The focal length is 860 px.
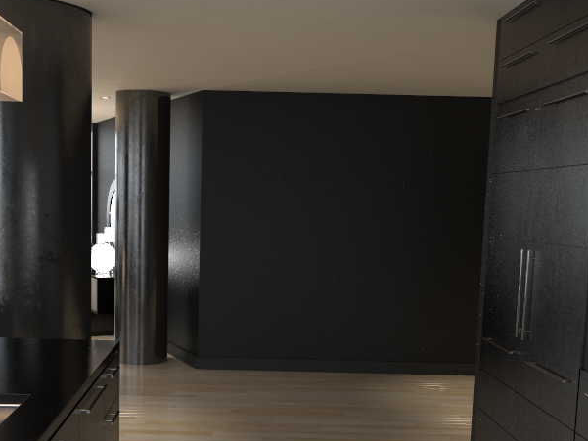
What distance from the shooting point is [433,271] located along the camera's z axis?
28.4 ft

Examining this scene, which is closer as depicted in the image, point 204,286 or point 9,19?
point 9,19

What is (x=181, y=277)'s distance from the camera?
8.98 m

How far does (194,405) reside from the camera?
22.9ft

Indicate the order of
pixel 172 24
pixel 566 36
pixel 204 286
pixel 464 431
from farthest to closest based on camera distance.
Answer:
pixel 204 286, pixel 464 431, pixel 172 24, pixel 566 36

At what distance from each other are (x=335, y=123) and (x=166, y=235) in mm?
2008

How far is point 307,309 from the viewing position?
8.58 m

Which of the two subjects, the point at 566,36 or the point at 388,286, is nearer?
the point at 566,36

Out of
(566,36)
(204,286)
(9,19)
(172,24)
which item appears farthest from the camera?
(204,286)

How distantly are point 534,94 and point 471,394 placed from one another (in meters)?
4.04

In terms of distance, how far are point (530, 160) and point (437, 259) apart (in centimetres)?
435

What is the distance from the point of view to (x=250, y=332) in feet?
28.0

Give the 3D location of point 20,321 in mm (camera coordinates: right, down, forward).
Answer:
(-1507, 550, 4636)

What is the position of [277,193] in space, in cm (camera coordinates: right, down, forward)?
(-17, -26, 853)

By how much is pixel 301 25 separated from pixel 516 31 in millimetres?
1297

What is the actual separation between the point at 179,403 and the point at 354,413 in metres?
1.44

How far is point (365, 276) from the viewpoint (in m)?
8.61

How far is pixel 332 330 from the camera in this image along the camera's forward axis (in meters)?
8.60

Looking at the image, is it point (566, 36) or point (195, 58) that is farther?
point (195, 58)

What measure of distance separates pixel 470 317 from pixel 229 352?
2423 millimetres

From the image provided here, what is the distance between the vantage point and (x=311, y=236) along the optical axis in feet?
28.1

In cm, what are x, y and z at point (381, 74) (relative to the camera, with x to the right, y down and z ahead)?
(70, -118, 734)

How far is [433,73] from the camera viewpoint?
724cm
